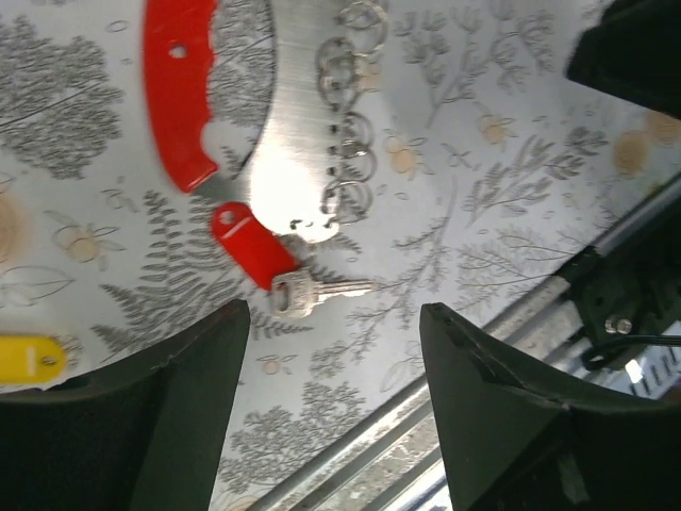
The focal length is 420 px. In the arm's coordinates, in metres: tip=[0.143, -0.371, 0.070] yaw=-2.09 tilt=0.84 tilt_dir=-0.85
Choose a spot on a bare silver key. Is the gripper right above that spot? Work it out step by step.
Bare silver key: pixel (299, 293)
Going straight down, the gripper lands at: (293, 287)
Gap right in the image ≈ 0.004 m
Gap up in the image ≈ -0.003 m
Image right, in the arm's axes = (cos(yaw), sin(yaw)) = (cos(-2.09), sin(-2.09)) = (-0.496, -0.868)
Image up, in the arm's axes = (-sin(yaw), cos(yaw)) = (0.868, -0.496)
Move = gap right * image right + gap up * image up = 0.004 * (-0.496, -0.868) + (-0.003) * (0.868, -0.496) = (-0.005, -0.002) m
New position = tip + move = (0.143, -0.371) + (-0.005, -0.002) = (0.138, -0.373) m
Distance to move = sqrt((-0.005)^2 + (-0.002)^2) = 0.005 m
Lined up (within 0.02 m)? 0.005 < 0.02, so yes
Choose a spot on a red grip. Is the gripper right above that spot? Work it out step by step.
Red grip: pixel (251, 245)
Going straight down, the gripper lands at: (293, 287)
Gap right in the image ≈ -0.020 m
Gap up in the image ≈ 0.021 m
Image right, in the arm's axes = (cos(yaw), sin(yaw)) = (cos(-2.09), sin(-2.09)) = (-0.496, -0.868)
Image up, in the arm's axes = (-sin(yaw), cos(yaw)) = (0.868, -0.496)
Move = gap right * image right + gap up * image up = -0.020 * (-0.496, -0.868) + 0.021 * (0.868, -0.496) = (0.028, 0.007) m
New position = tip + move = (0.143, -0.371) + (0.028, 0.007) = (0.171, -0.364) m
Distance to move = sqrt(0.028^2 + 0.007^2) = 0.029 m
Lined up (within 0.02 m)? 0.029 >= 0.02, so no
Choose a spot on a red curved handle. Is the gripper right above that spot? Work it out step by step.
Red curved handle: pixel (178, 53)
Going straight down, the gripper lands at: (293, 287)
Gap right in the image ≈ -0.049 m
Gap up in the image ≈ 0.104 m
Image right, in the arm's axes = (cos(yaw), sin(yaw)) = (cos(-2.09), sin(-2.09)) = (-0.496, -0.868)
Image up, in the arm's axes = (-sin(yaw), cos(yaw)) = (0.868, -0.496)
Move = gap right * image right + gap up * image up = -0.049 * (-0.496, -0.868) + 0.104 * (0.868, -0.496) = (0.115, -0.009) m
New position = tip + move = (0.143, -0.371) + (0.115, -0.009) = (0.258, -0.380) m
Distance to move = sqrt(0.115^2 + (-0.009)^2) = 0.115 m
Lined up (within 0.02 m)? 0.115 >= 0.02, so no
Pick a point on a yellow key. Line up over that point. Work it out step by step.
Yellow key: pixel (32, 359)
Going straight down, the gripper lands at: (293, 287)
Gap right in the image ≈ -0.110 m
Gap up in the image ≈ -0.025 m
Image right, in the arm's axes = (cos(yaw), sin(yaw)) = (cos(-2.09), sin(-2.09)) = (-0.496, -0.868)
Image up, in the arm's axes = (-sin(yaw), cos(yaw)) = (0.868, -0.496)
Move = gap right * image right + gap up * image up = -0.110 * (-0.496, -0.868) + (-0.025) * (0.868, -0.496) = (0.033, 0.108) m
New position = tip + move = (0.143, -0.371) + (0.033, 0.108) = (0.176, -0.263) m
Distance to move = sqrt(0.033^2 + 0.108^2) = 0.113 m
Lined up before the move (within 0.02 m)? 0.113 >= 0.02, so no
